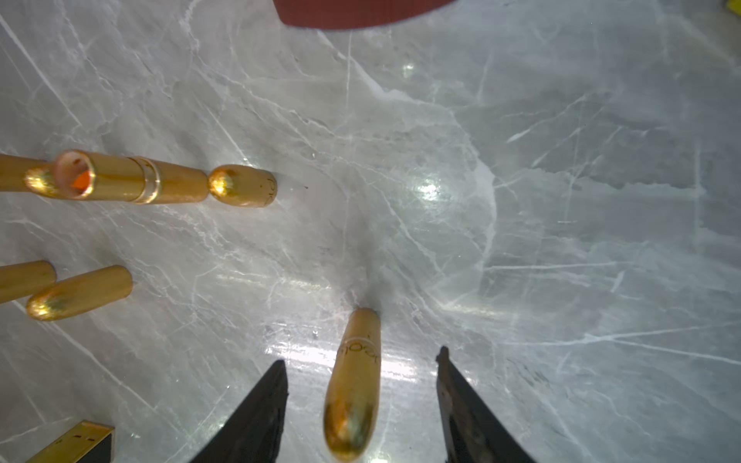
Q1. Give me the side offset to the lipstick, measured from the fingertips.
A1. Left 0.4 centimetres.

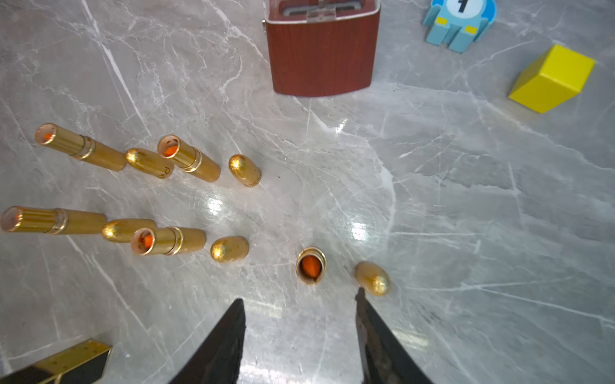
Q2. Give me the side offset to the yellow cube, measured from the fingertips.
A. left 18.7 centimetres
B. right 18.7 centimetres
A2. B. right 18.7 centimetres

